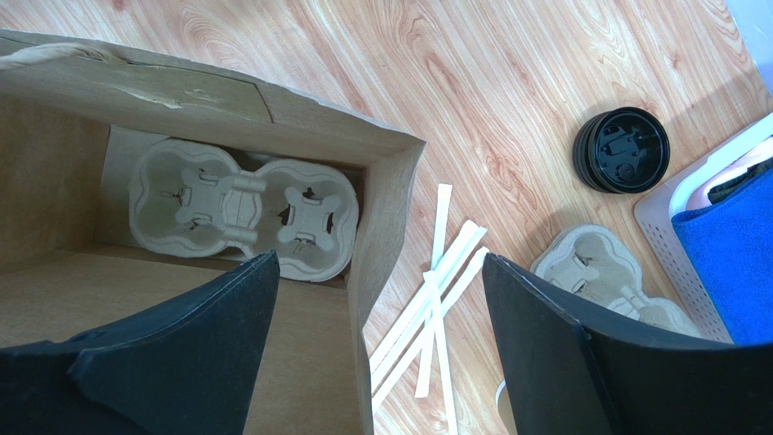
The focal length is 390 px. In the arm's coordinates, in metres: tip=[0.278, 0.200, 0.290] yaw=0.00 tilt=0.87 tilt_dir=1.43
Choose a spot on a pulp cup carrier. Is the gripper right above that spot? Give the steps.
Pulp cup carrier: pixel (245, 212)
Going straight down, the gripper lands at: (346, 228)
Error right in the image ≈ -0.096 m
Error up in the image ≈ 0.016 m
Image right, in the arm's axes = (cos(yaw), sin(yaw)) = (cos(0.00), sin(0.00)) = (1.000, 0.000)
Image up, in the arm's axes = (-sin(yaw), cos(yaw)) = (0.000, 1.000)
Move = error right × image right + error up × image up = -0.096 × (1.000, 0.000) + 0.016 × (0.000, 1.000) = (-0.096, 0.016) m
New position = tip + move = (0.278, 0.200) + (-0.096, 0.016) = (0.182, 0.216) m
Length of the move = √((-0.096)² + 0.016²) = 0.097 m
Lined up (within 0.02 m)? 0.097 ≥ 0.02, so no
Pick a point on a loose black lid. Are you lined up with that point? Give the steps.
Loose black lid: pixel (622, 149)
Going straight down, the gripper lands at: (346, 228)
Error right in the image ≈ 0.299 m
Error up in the image ≈ 0.081 m
Image right, in the arm's axes = (cos(yaw), sin(yaw)) = (cos(0.00), sin(0.00)) = (1.000, 0.000)
Image up, in the arm's axes = (-sin(yaw), cos(yaw)) = (0.000, 1.000)
Move = error right × image right + error up × image up = 0.299 × (1.000, 0.000) + 0.081 × (0.000, 1.000) = (0.299, 0.081) m
New position = tip + move = (0.278, 0.200) + (0.299, 0.081) = (0.577, 0.281) m
Length of the move = √(0.299² + 0.081²) = 0.310 m
Lined up (within 0.02 m)? 0.310 ≥ 0.02, so no
